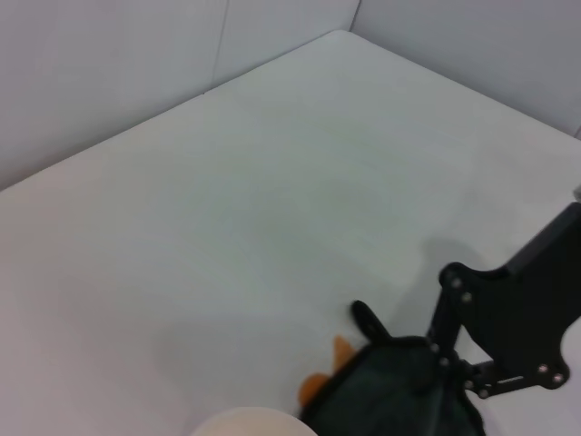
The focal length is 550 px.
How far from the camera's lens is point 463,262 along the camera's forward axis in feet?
1.725

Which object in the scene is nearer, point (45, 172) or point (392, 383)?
point (392, 383)

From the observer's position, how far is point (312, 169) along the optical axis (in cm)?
57.6

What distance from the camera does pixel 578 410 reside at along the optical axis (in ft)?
1.392

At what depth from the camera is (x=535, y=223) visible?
0.613m

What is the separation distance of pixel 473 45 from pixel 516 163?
9.17 inches

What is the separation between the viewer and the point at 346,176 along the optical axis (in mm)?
583

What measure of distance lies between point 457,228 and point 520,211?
10.9cm

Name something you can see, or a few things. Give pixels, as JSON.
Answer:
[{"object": "brown water stains", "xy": [316, 389]}]

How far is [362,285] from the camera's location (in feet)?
1.520

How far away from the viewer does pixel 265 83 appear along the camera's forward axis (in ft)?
2.281

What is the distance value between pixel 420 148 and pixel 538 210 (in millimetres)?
151

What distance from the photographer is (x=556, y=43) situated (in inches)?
30.94

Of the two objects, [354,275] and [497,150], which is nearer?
[354,275]

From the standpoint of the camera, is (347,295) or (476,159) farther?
(476,159)

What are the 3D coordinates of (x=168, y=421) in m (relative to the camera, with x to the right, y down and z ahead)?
(-0.069, 0.119, 0.330)

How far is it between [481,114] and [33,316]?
66.7 centimetres

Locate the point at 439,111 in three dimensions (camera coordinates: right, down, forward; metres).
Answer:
(0.216, -0.152, 0.774)
